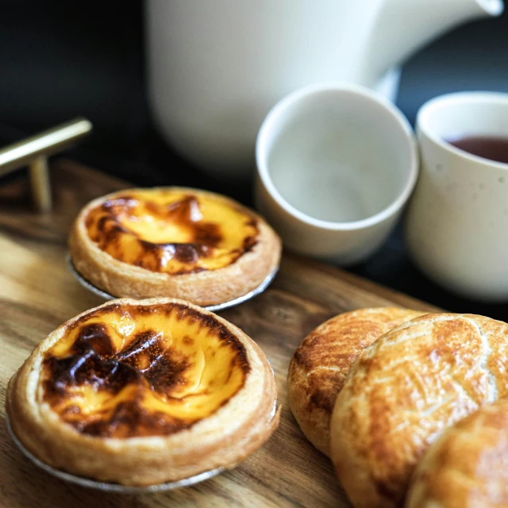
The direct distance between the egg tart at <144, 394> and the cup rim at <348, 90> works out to 17.2 cm.
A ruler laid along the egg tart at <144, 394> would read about 8.0 cm.
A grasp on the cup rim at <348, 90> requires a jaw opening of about 6.6 cm.
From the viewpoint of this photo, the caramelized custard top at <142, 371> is 31.0 cm away.
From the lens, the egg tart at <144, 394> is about 29.0 cm away.
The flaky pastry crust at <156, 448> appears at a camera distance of 27.5 cm.
